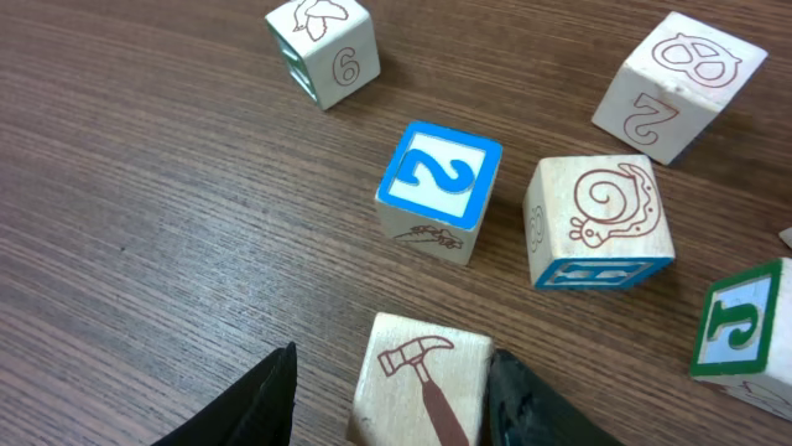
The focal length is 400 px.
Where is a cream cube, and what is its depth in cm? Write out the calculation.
Pixel: (683, 74)
Endpoints: (634, 51), (716, 115)
Apparent size = √((716 − 634)² + (115 − 51)²) = 104 px
Actual size ≈ 3.1 cm
Distance from the camera = focal length × actual size ÷ apparent size = 400 × 3.1 ÷ 104 = 11.9 cm
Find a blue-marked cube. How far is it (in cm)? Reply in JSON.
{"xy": [436, 186], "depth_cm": 11.6}
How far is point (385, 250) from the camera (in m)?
0.142
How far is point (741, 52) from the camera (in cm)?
12.3
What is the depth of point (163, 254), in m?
0.150
